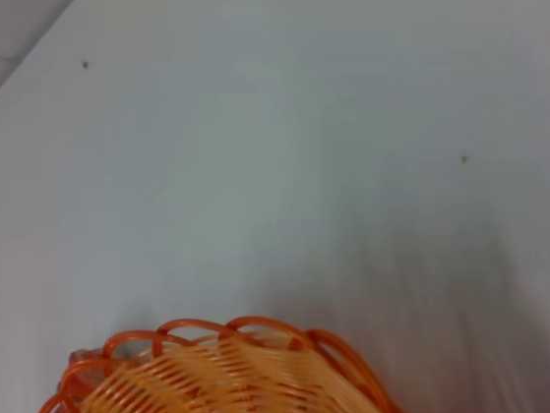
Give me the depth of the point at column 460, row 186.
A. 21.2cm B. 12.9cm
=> A.
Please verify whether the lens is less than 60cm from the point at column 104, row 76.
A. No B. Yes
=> B.
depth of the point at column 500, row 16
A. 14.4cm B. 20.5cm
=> B.
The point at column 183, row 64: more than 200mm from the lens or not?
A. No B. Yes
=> B.
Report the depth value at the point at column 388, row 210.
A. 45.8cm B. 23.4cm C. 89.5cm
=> B.
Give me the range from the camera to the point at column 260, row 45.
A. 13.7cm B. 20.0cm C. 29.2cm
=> C.
